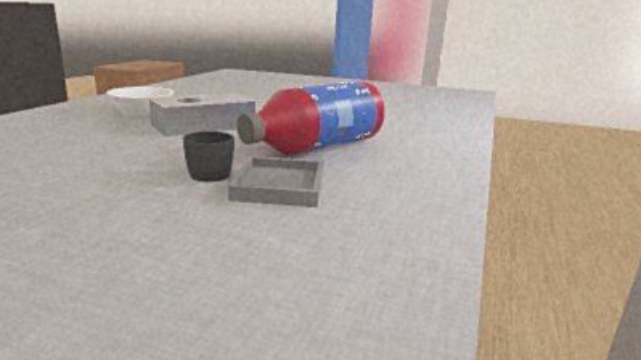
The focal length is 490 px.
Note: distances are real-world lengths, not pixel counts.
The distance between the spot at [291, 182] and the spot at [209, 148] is 7.7 cm.
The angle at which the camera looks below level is 19 degrees.
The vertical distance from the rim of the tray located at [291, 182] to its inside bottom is 0.9 cm.
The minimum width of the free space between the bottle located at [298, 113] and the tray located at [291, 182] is 1.5 cm.
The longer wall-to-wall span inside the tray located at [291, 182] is 7.6 cm.
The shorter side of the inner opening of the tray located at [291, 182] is 6.4 cm.
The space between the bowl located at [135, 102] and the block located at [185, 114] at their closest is 2.0 cm.
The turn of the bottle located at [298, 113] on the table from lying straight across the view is 44 degrees.
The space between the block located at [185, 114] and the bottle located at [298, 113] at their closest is 8.2 cm.
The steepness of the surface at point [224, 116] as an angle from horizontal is 90 degrees.
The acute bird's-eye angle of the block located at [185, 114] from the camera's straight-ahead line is 56 degrees.
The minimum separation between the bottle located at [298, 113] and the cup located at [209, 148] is 2.7 cm.
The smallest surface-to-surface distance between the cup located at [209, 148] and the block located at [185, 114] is 13.3 cm.
